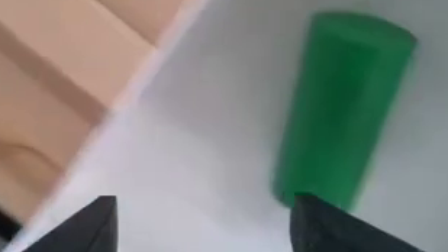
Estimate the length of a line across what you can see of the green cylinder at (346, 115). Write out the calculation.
True span ≈ 2.9 cm
Endpoints: (292, 101), (382, 125)
Apparent span = √((382 − 292)² + (125 − 101)²) = 93 px
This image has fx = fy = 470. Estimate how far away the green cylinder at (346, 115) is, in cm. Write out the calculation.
Depth = focal length × true span ÷ apparent span = 470 × 2.9 ÷ 93 = 14.7 cm
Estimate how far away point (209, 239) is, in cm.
21.3
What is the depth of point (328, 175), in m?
0.160
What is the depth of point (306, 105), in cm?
15.5
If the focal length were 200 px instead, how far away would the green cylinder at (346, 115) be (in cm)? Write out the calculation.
Depth = focal length × true span ÷ apparent span = 200 × 2.9 ÷ 93 = 6.2 cm
